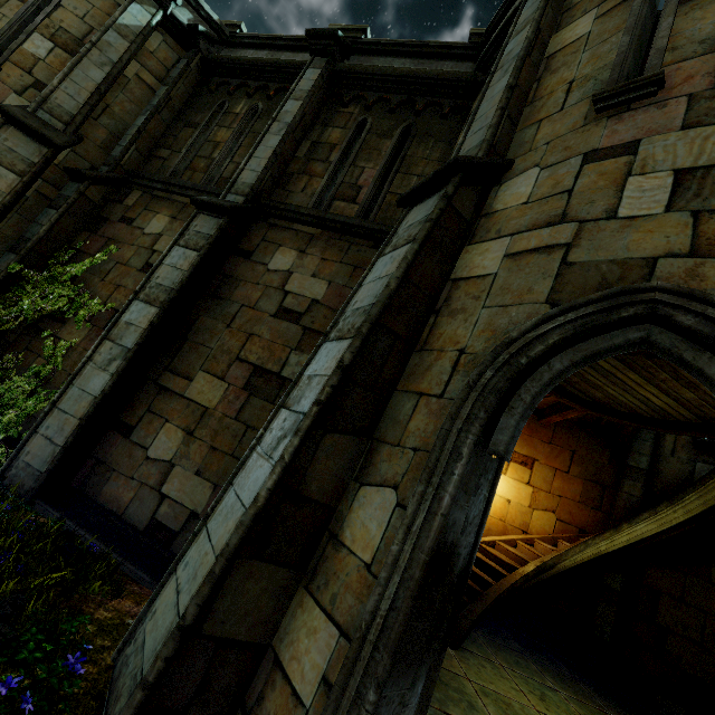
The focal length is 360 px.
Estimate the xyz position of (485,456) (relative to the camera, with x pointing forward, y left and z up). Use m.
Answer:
(2.62, -0.94, -0.72)

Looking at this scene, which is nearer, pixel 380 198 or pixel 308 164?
pixel 380 198

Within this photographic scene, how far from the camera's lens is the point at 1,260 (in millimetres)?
6730

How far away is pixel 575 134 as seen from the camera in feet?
11.6

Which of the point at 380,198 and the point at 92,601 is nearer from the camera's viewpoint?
the point at 92,601

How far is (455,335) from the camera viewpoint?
317cm

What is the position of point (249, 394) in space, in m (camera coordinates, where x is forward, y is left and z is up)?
(5.27, 1.59, -0.55)

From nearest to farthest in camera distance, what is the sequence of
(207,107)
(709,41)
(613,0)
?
(709,41), (613,0), (207,107)

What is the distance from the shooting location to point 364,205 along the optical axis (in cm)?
650

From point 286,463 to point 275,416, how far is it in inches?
34.9

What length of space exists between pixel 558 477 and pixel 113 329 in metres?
11.0

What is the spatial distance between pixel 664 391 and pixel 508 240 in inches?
200

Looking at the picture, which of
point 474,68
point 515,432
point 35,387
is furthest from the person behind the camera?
point 474,68

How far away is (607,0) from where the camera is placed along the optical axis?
4215 mm

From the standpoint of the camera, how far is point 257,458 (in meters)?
3.16

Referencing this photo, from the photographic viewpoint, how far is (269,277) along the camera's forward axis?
243 inches

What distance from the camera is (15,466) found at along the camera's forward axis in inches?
191

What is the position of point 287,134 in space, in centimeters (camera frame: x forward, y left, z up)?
(692, 135, 431)

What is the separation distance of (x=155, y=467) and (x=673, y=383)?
26.6 ft

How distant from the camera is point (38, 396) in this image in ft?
18.1

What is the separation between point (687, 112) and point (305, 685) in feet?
16.9

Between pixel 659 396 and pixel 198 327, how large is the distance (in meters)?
8.15

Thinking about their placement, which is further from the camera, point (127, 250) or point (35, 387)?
point (127, 250)
